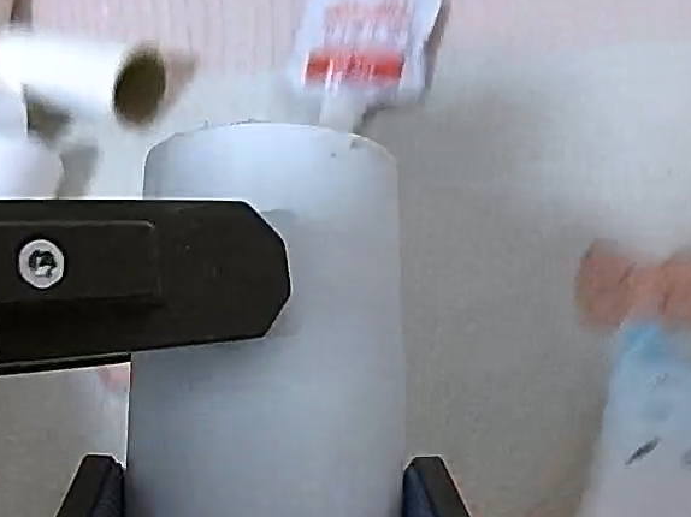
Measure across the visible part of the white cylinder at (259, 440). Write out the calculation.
Physical span ≈ 4.1 cm
Edge pixels: (129, 436), (404, 445)
Span in the image = sqrt((404 - 129)^2 + (445 - 436)^2) = 275 px
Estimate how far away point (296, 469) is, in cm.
9.9
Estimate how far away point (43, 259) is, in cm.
7.4
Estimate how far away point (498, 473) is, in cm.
21.5
